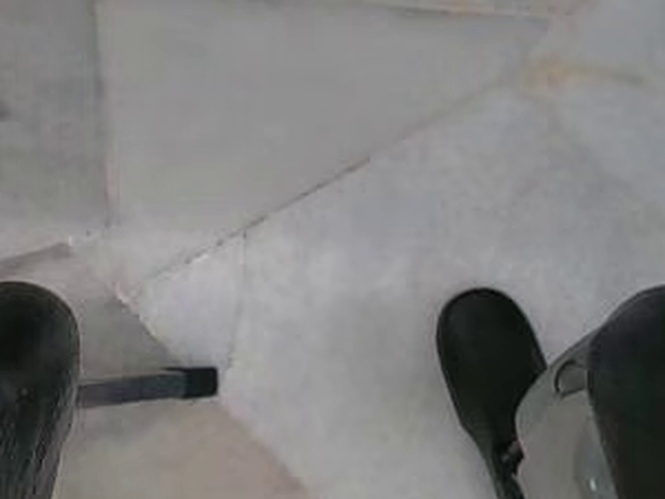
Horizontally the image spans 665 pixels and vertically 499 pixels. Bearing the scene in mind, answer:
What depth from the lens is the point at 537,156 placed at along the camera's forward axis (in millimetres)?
641

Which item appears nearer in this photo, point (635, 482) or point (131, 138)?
point (635, 482)

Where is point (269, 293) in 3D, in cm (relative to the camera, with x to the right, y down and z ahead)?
(-4.5, 3.2, 63.8)

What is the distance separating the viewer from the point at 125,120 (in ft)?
2.124

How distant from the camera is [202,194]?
0.643 meters

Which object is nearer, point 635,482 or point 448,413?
point 635,482

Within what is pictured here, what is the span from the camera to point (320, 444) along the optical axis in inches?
24.84

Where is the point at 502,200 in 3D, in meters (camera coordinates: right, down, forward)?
(0.118, -0.033, 0.640)

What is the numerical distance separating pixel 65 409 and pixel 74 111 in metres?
0.584

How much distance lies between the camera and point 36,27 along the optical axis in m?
0.652

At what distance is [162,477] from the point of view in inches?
24.83

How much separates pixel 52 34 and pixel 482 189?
33.0cm

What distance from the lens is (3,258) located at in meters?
0.643

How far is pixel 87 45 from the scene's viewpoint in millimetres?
651

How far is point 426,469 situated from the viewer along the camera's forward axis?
628 mm

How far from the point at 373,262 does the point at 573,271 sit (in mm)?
138

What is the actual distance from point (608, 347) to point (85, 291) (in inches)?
22.79

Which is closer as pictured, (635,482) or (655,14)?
(635,482)

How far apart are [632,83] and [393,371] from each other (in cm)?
25.9

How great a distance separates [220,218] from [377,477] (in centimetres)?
21.5

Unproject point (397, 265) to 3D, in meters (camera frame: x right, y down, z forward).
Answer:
(0.046, 0.012, 0.638)
